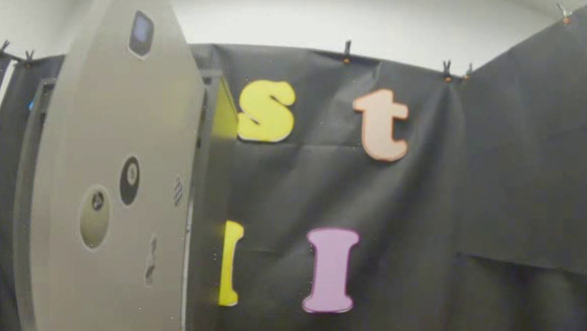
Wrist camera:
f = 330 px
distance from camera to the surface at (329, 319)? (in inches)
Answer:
35.4 inches.
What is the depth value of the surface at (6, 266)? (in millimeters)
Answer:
785 millimeters.
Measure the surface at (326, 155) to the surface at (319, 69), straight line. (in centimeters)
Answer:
36.6 centimeters.
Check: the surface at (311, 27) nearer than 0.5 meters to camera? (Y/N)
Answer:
N.
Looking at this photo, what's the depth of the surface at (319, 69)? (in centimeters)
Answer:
111.7 centimeters.
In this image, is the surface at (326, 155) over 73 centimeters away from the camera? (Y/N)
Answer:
Y.
